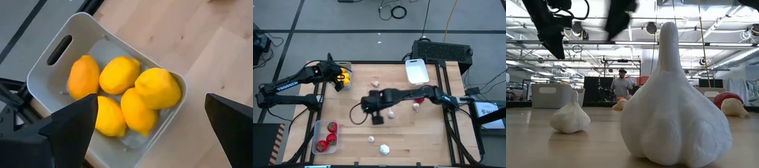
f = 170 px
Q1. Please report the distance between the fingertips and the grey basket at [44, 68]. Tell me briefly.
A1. That's about 21.2cm.

